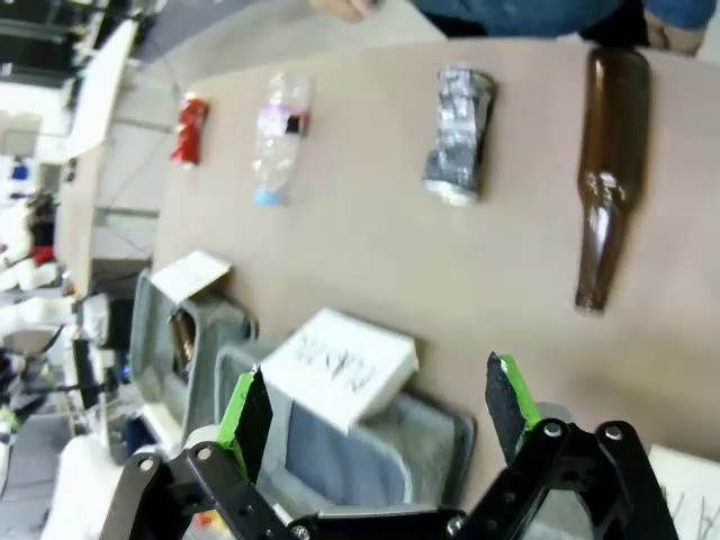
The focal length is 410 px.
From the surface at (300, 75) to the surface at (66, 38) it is 4961mm.
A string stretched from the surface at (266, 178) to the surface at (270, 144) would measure 43mm.
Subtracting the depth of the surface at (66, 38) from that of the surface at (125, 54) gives -1971mm.
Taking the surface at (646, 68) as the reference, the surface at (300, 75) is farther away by 285mm.
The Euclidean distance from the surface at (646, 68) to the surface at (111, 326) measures 1858mm.
